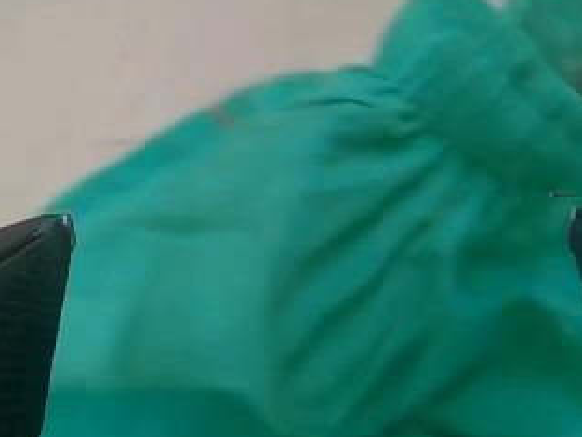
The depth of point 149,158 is 27.4 centimeters.
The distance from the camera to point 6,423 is 7.7 centimeters.
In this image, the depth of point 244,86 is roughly 37.4 centimeters.
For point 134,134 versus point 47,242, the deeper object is point 134,134.
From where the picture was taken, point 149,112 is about 37.5 centimeters away.
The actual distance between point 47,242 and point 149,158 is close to 18.5 centimeters.
